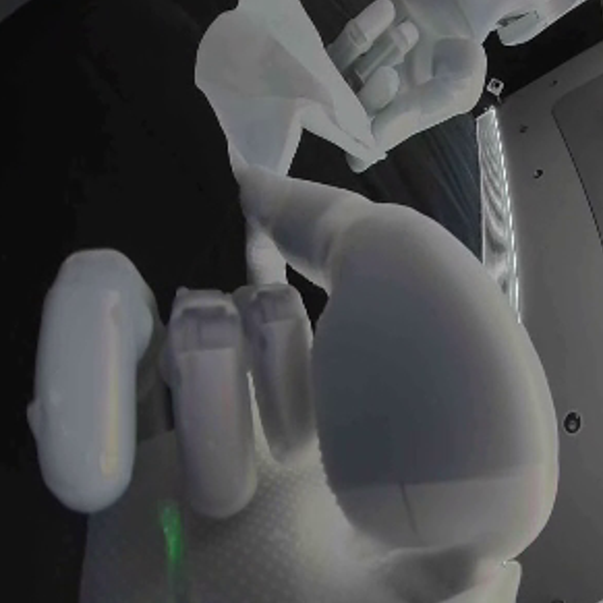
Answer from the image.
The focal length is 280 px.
How far does the camera sit from the point at (446, 199), in metres?
about 1.27 meters

What's the distance to the point at (541, 56) from the camera position, in metres?
about 1.50 meters

Guess how far the point at (475, 210) is from the lens. (in metres)
about 1.55 meters

Straight-line distance, the point at (446, 199) to the point at (541, 56), in metres?
about 1.93 meters

I need to know which of the point at (506, 210) and the point at (150, 102) is farther from the camera.
the point at (506, 210)

Depth reading at the point at (150, 61), in metres?
about 0.48 meters

The point at (543, 282) is how far from the camera, in metres?
about 1.14 meters

